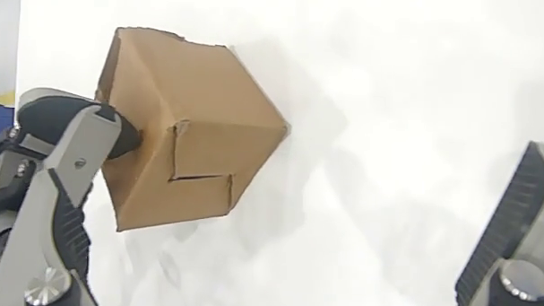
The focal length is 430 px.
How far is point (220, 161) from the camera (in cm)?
24.2
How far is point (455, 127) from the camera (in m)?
0.187
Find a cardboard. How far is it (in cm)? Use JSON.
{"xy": [210, 126], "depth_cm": 22.0}
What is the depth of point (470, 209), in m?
0.181
